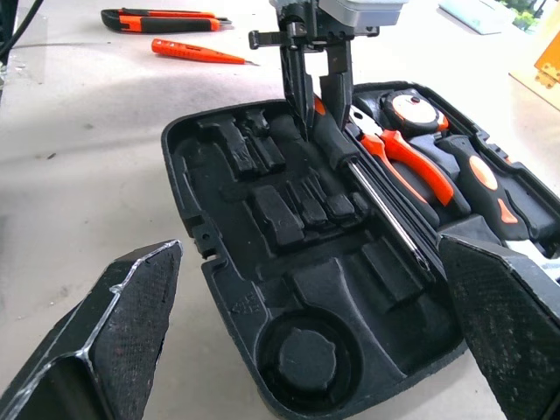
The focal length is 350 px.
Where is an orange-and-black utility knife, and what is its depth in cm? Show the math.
Pixel: (162, 20)
Endpoints: (101, 19), (231, 25)
Apparent size = √((231 - 101)² + (25 - 19)²) = 130 px
True size ≈ 15.3 cm
Depth = focal length · true size / apparent size = 350 · 15.3 / 130 = 41.2 cm
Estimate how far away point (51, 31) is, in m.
0.386
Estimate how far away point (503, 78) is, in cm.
43.9
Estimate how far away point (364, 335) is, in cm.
19.2
